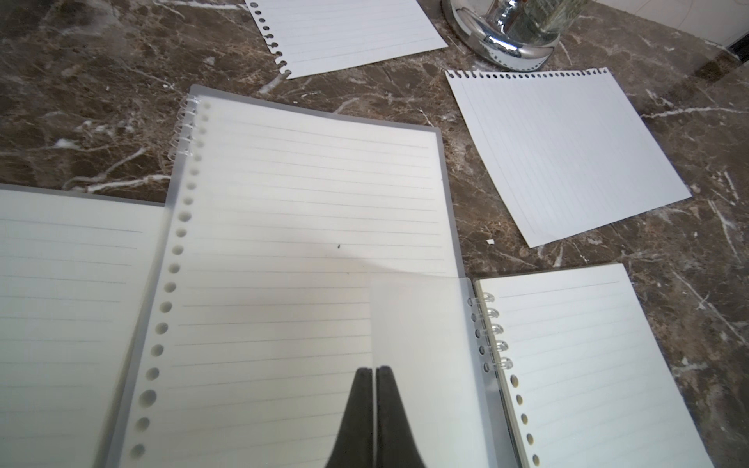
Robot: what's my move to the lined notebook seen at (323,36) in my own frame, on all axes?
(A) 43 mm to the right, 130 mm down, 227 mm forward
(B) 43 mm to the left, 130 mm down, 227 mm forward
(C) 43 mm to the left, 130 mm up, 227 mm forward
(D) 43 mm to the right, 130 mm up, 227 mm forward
(C)
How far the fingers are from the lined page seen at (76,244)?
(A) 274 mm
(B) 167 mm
(B)
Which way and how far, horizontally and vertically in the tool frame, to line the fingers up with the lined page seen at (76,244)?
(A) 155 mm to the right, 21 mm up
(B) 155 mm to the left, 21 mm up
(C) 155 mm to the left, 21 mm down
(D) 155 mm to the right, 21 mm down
(B)
